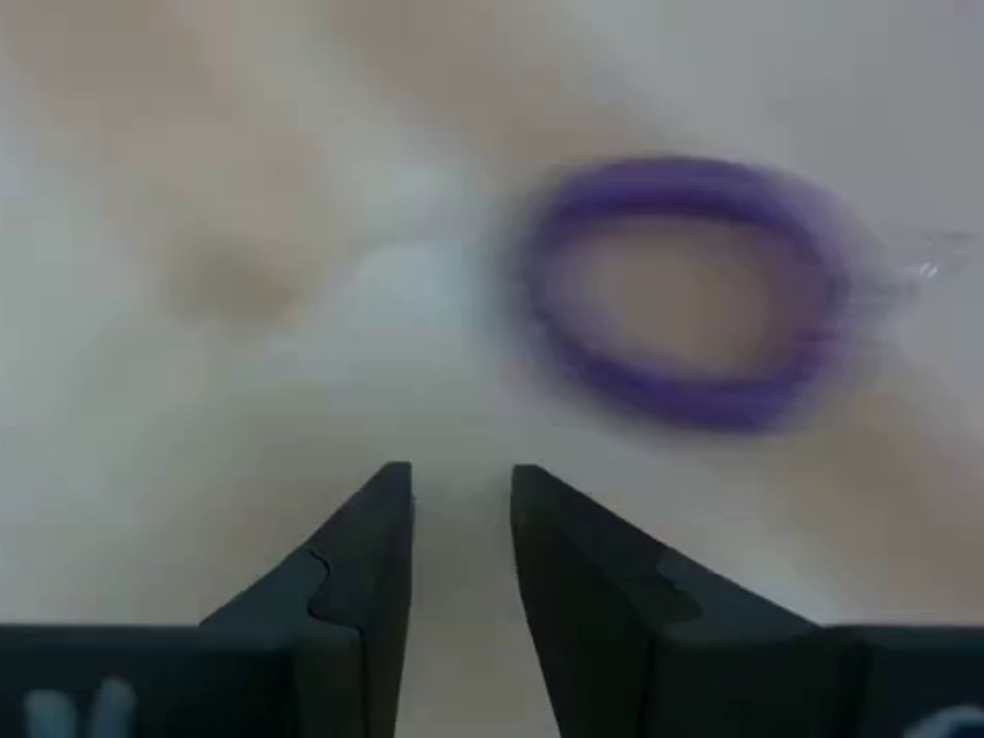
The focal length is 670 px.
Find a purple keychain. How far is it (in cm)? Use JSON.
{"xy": [667, 185], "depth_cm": 11.6}
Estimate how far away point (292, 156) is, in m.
0.116
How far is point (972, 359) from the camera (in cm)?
11.6
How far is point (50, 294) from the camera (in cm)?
11.3
